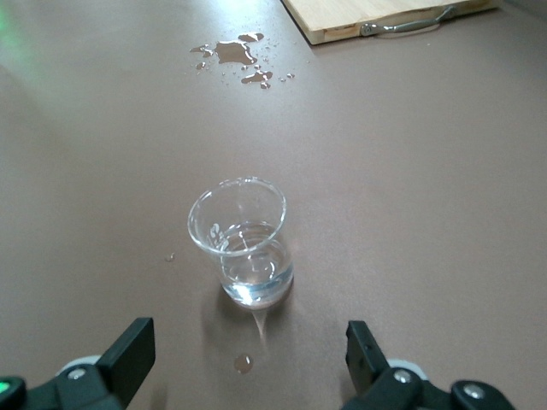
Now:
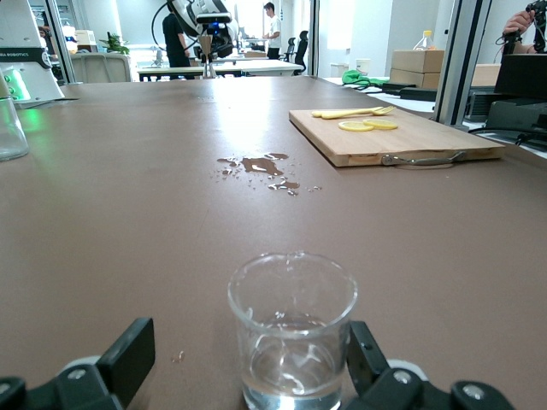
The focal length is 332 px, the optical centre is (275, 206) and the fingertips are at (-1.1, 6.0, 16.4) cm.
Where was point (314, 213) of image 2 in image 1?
[284, 108]
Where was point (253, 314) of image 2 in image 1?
[219, 226]
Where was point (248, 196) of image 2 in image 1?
[221, 96]
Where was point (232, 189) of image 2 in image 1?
[205, 88]
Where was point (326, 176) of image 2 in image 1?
[301, 58]
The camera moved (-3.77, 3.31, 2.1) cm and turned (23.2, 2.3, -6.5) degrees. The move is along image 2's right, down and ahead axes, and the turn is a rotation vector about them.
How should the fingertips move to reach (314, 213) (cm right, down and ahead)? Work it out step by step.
Same point in image 1: (284, 108)
Lens distortion: small
With the camera's turn undone = (284, 108) rotated by (-23.2, -2.3, 6.5) degrees = (274, 246)
Shift in x = 274 - 314 = -40 px
Pixels from centre = 274 - 275 = -1 px
Depth = (focal length × move right - pixels from centre × move ahead) / shift = (332 × (-3.77) - (-1) × 2.1) / (-40) = (-1251.64 - (-2.1)) / (-40) = -1249.54 / (-40) = 31.2 cm
Right of the camera = (x - centre x) × depth / focal length = (314 - 275) × 31.2 / 332 = 3.7 cm
Down from the camera = (y - centre y) × depth / focal length = (213 - 206) × 31.2 / 332 = 0.7 cm
Offset = (right, down, depth) - fingertips = (3.7, 0.7, 31.2) - (-1.1, 6.0, 16.4) = (4.8, -5.3, 14.8) cm
Is that point where the fingertips would close? no
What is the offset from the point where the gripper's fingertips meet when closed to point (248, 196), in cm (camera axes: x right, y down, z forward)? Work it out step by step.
Same point in image 1: (221, 96)
Lens distortion: small
With the camera's turn undone = (221, 96) rotated by (-23.2, -2.3, 6.5) degrees = (215, 228)
Shift in x = 215 - 248 = -33 px
Pixels from centre = 215 - 275 = -60 px
Depth = (focal length × move right - pixels from centre × move ahead) / shift = (332 × (-3.77) - (-60) × 2.1) / (-33) = (-1251.64 - (-126)) / (-33) = -1125.64 / (-33) = 34.1 cm
Right of the camera = (x - centre x) × depth / focal length = (248 - 275) × 34.1 / 332 = -2.8 cm
Down from the camera = (y - centre y) × depth / focal length = (196 - 206) × 34.1 / 332 = -1.0 cm
Offset = (right, down, depth) - fingertips = (-2.8, -1.0, 34.1) - (-1.1, 6.0, 16.4) = (-1.7, -7.0, 17.7) cm
Is that point where the fingertips would close? no
